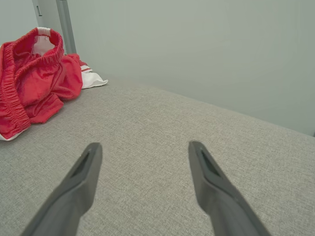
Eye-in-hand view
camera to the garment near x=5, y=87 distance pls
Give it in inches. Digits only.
10.8
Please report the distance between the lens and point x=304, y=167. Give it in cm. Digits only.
26.5
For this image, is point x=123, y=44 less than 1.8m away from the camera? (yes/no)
yes
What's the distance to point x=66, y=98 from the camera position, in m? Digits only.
0.368
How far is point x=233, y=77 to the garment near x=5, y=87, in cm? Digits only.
58.2
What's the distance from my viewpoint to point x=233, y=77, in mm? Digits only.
668
